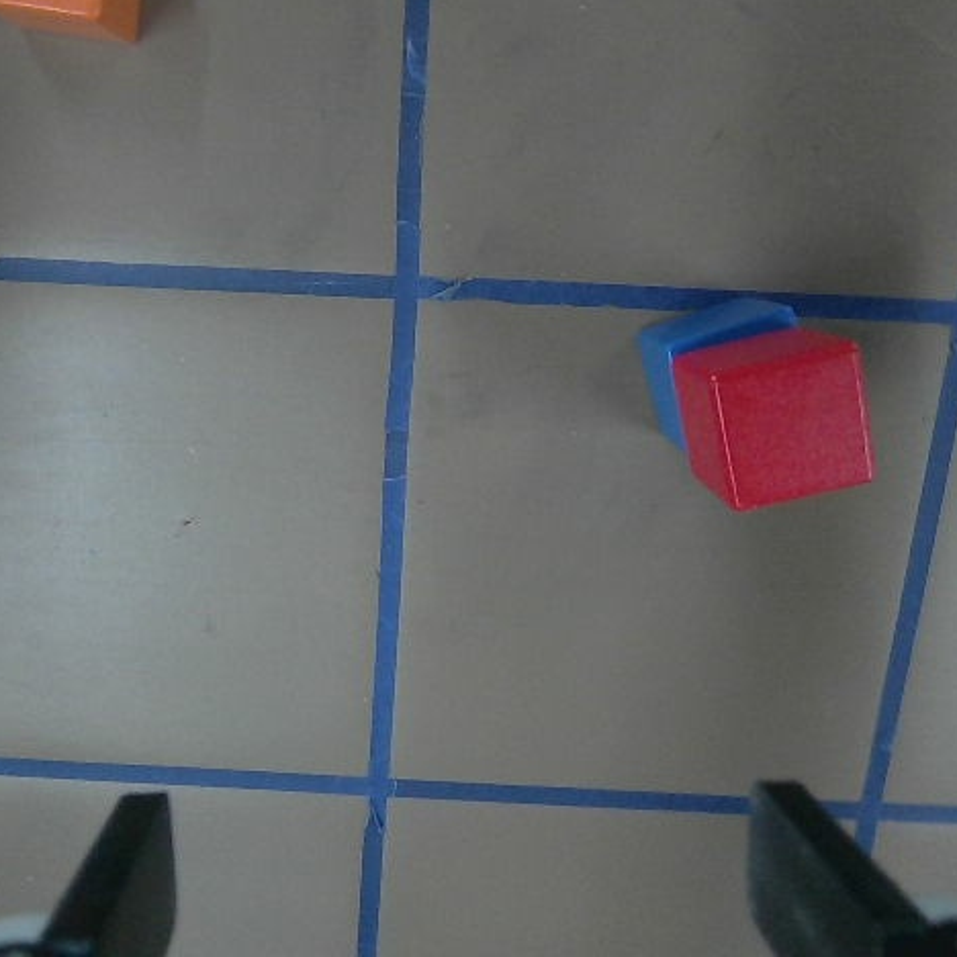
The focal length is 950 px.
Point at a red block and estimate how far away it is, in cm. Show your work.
Position in the image: (773, 403)
Edges: (761, 336), (793, 497)
Size in pixels = sqrt((793 - 761)^2 + (497 - 336)^2) = 164 px
Actual size: about 5.9 cm
Depth = focal length * actual size / size in pixels = 950 * 5.9 / 164 = 34.2 cm
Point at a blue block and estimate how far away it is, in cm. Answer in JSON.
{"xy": [741, 317], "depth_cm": 36.4}
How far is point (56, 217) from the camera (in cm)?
40.0
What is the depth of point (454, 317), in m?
0.407
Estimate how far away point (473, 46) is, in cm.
38.1
